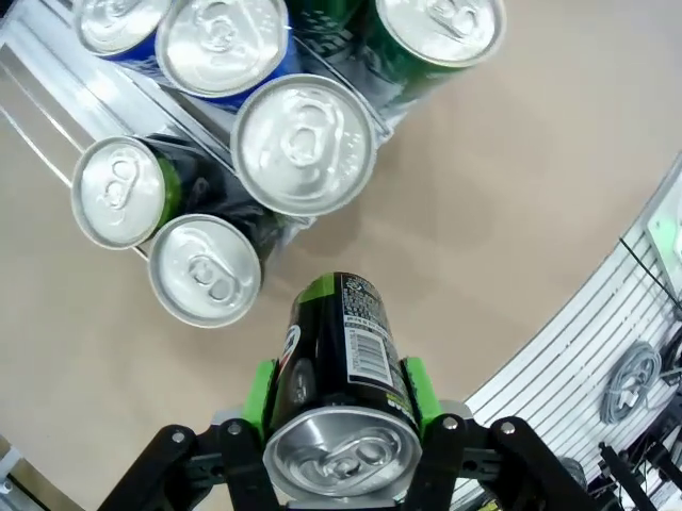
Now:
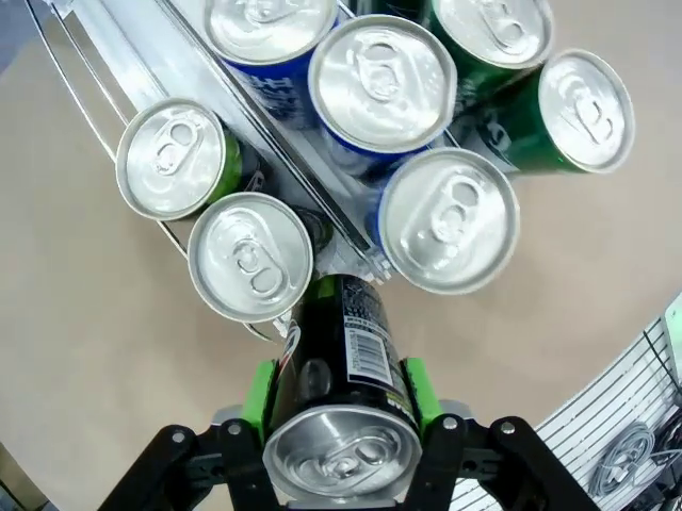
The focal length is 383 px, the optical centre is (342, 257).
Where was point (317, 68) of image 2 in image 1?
[164, 41]
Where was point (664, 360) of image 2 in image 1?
[656, 275]
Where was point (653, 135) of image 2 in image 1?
[589, 39]
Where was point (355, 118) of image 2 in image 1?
[203, 74]
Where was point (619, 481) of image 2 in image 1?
[631, 406]
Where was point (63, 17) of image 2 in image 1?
out of view
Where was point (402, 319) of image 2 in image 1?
[346, 263]
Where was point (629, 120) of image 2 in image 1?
[499, 8]
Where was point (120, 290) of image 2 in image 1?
[87, 284]
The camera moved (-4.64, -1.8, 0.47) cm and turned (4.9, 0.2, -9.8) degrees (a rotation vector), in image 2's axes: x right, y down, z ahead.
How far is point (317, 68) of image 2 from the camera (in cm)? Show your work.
In image 1: (164, 41)
Lens distortion: too large to triangulate
Depth ≈ 12.3 cm
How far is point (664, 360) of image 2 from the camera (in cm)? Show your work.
In image 1: (656, 275)
Lens distortion: too large to triangulate
Depth ≈ 44.9 cm
